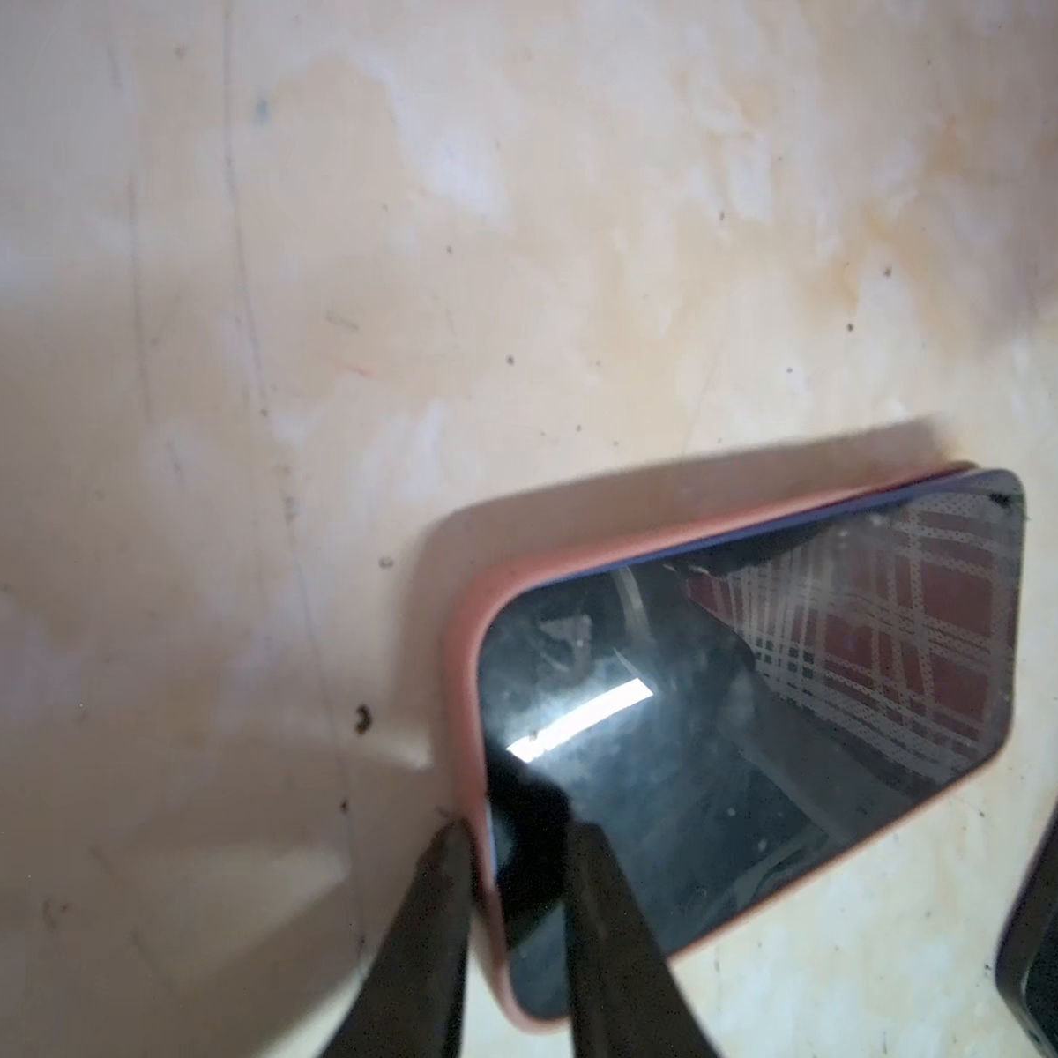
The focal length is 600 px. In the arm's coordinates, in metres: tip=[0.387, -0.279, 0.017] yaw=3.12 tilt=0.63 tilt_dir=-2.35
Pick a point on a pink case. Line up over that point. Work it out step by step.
Pink case: at (463, 642)
Spot straight below the gripper: (512, 867)
Gap right in the image ~ -0.010 m
Gap up in the image ~ 0.035 m
Image right, in the arm's axes = (cos(yaw), sin(yaw)) = (cos(3.12), sin(3.12)) = (-1.000, 0.022)
Image up, in the arm's axes = (-sin(yaw), cos(yaw)) = (-0.022, -1.000)
Move = gap right * image right + gap up * image up = -0.010 * (-1.000, 0.022) + 0.035 * (-0.022, -1.000) = (0.009, -0.035) m
Goal = tip + move = (0.387, -0.279) + (0.009, -0.035) = (0.396, -0.314) m
Length of the move = sqrt(0.009**2 + (-0.035)**2) = 0.036 m
Already lined up (within 0.02 m)? 0.036 >= 0.02, so no
